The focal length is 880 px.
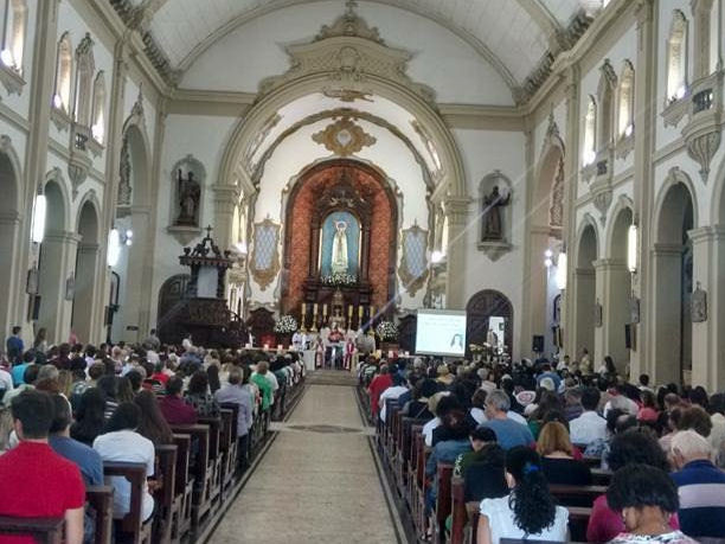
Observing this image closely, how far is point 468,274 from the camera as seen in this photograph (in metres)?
25.6

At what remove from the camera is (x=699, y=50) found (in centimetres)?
1381

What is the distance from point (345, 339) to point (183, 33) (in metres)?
10.9

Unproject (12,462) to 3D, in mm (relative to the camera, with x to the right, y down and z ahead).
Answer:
(-1481, 807, 3694)

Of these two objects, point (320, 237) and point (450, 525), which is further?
point (320, 237)

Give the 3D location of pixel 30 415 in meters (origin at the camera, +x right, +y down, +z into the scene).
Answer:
(-1.43, 0.62, 3.76)

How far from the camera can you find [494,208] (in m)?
25.6

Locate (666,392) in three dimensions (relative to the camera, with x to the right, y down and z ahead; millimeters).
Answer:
(3322, 1322, 9724)

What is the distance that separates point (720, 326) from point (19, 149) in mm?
11663

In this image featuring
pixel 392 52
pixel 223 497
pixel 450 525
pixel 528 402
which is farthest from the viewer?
pixel 392 52

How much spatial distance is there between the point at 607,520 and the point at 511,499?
20.5 inches

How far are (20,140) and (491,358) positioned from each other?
1251 cm

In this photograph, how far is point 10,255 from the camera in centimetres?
1473

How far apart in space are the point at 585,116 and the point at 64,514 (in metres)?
18.2

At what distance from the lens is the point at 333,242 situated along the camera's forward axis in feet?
118

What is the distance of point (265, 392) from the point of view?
39.5 ft

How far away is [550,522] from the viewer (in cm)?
398

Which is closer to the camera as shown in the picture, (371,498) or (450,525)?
(450,525)

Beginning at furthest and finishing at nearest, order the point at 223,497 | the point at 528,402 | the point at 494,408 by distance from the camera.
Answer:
1. the point at 528,402
2. the point at 223,497
3. the point at 494,408

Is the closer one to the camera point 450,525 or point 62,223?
point 450,525

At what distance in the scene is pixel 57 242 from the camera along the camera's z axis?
1719 centimetres

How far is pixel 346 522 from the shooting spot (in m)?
7.54

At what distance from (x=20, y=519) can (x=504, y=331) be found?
22.1m
